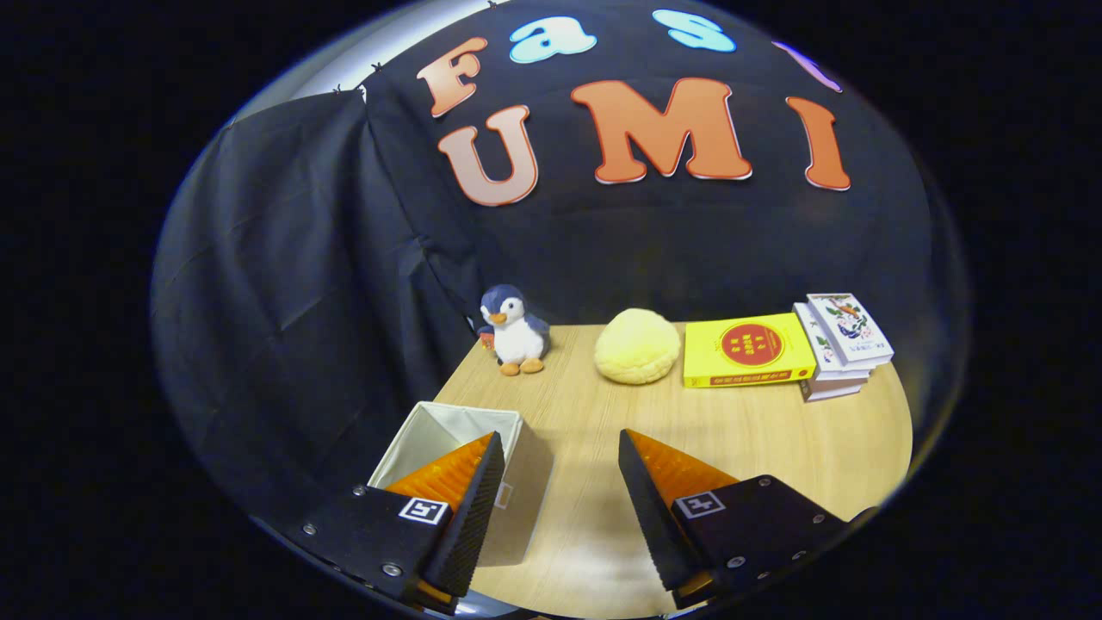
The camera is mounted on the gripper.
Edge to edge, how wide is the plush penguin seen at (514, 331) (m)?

0.124

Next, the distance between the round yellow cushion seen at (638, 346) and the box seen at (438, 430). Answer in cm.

39.6

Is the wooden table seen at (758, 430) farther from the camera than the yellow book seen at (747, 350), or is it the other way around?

yellow book

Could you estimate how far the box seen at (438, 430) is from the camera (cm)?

42.8

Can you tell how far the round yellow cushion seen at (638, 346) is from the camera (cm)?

49.2

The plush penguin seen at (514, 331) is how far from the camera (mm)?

626

